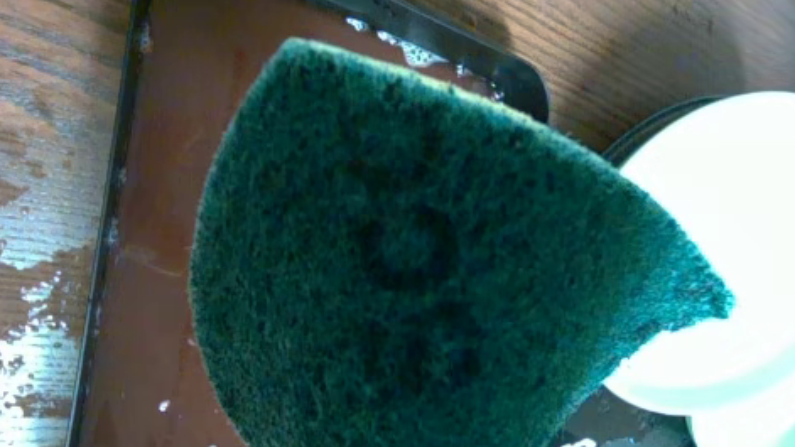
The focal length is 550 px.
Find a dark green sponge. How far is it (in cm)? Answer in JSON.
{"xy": [441, 267], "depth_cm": 6.3}
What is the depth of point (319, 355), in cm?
6.7
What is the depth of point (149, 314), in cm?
24.5
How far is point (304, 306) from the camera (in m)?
0.067
